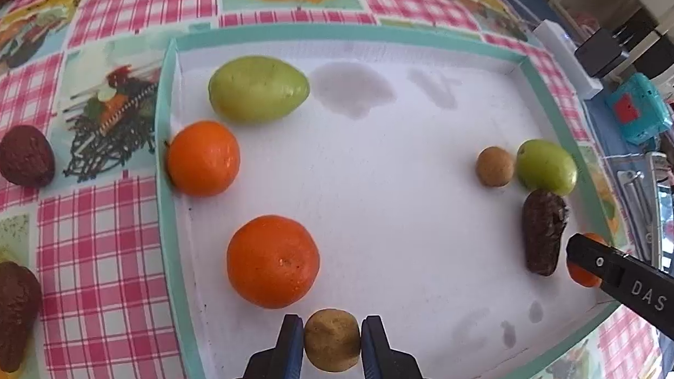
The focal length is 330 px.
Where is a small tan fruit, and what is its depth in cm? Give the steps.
Position in the image: (333, 343)
Opposite edges: (332, 308), (332, 372)
Size in the image = 372 - 308 = 64 px
Real size ≈ 2.4 cm
Depth = focal length · real size / size in the image = 330 · 2.4 / 64 = 12.4 cm
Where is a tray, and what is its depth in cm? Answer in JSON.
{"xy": [372, 165], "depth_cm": 18.3}
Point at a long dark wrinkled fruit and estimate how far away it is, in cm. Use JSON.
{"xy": [543, 213], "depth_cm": 17.5}
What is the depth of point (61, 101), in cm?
15.2
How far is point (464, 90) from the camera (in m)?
0.225
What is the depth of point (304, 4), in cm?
21.1
